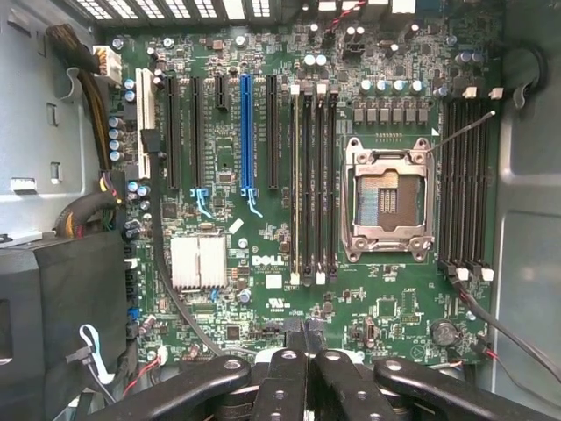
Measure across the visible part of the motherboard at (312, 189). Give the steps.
Actual size ≈ 30.4 cm
Opposite edges: (128, 195), (494, 184)
Size in pixels = √((494 − 128)² + (195 − 184)²) = 366 px
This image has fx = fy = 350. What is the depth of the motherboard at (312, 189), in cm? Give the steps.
Distance from the camera = focal length × actual size ÷ size in pixels = 350 × 30.4 ÷ 366 = 29.1 cm
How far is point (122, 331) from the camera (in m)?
0.27
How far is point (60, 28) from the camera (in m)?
0.22
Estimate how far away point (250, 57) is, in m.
0.28
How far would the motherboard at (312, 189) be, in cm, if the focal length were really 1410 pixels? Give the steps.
Distance from the camera = focal length × actual size ÷ size in pixels = 1410 × 30.4 ÷ 366 = 117.1 cm
